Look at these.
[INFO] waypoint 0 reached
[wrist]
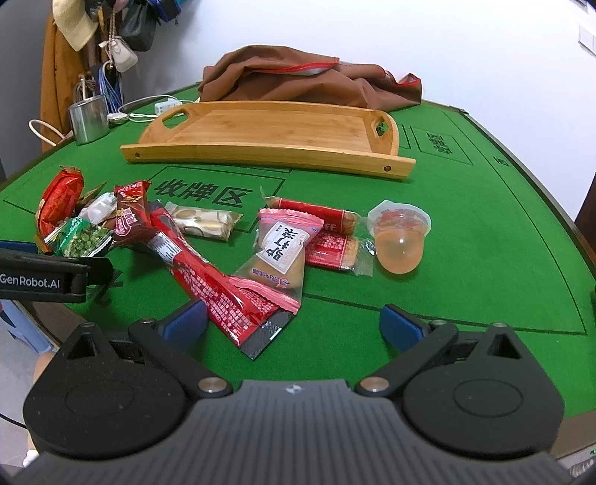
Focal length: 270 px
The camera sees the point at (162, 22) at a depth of 32.1 inches.
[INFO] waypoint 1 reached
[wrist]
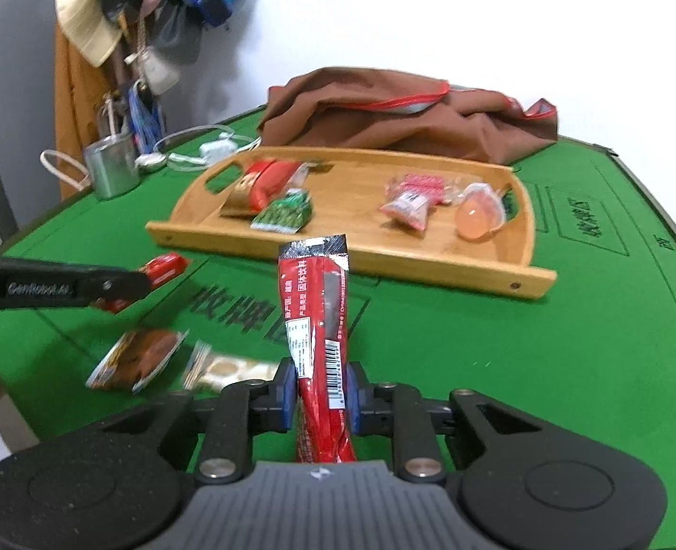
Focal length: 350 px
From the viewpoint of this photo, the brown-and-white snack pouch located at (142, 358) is 8.0 inches away.
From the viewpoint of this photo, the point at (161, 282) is 9.0 inches away.
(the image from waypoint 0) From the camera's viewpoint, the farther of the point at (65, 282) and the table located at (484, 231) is the table located at (484, 231).
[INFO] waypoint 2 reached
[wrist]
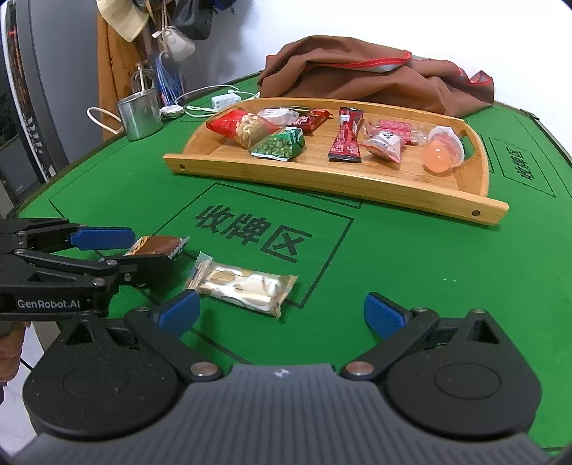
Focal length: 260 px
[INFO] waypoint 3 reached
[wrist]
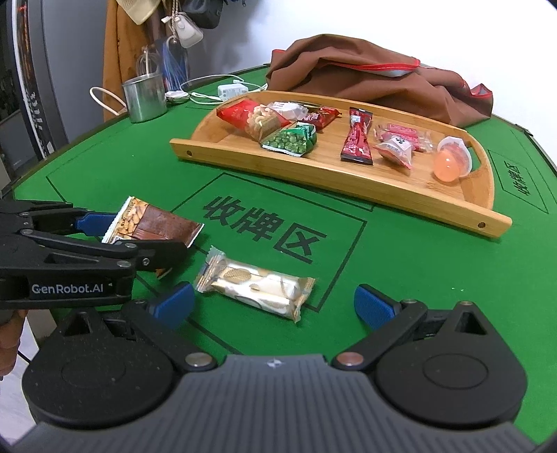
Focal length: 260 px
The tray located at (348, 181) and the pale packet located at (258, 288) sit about 5.0 inches from each other.
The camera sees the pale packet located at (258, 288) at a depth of 5.9 inches.
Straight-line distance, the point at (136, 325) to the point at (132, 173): 11.0 inches.
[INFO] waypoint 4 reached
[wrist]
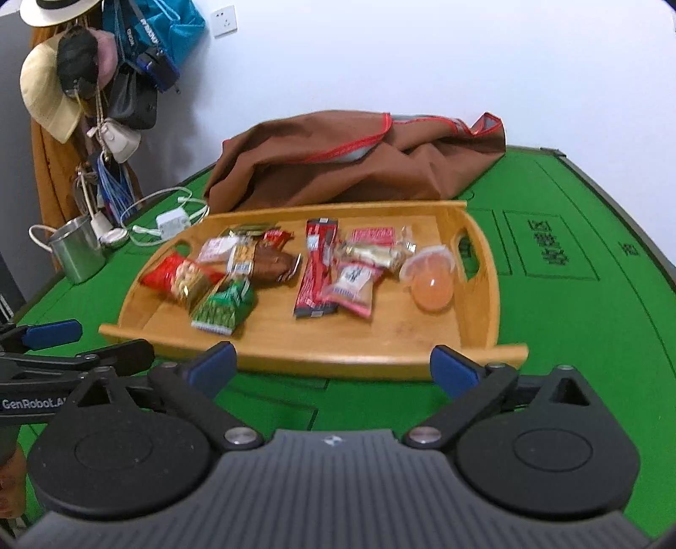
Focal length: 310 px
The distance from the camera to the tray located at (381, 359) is 7.6 inches.
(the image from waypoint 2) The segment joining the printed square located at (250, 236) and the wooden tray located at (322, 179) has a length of 3.2 inches.
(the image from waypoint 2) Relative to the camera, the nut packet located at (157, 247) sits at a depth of 7.1 inches.
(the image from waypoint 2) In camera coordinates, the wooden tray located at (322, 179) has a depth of 9.3 inches.
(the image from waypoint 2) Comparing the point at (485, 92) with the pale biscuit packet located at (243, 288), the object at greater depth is the point at (485, 92).
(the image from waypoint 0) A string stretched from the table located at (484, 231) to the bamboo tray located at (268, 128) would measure 12.8 inches.
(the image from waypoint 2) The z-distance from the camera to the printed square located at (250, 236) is 8.6 inches.
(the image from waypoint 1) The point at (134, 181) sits 19.5 inches from the camera.
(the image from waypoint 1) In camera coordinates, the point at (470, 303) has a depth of 10.0 inches.
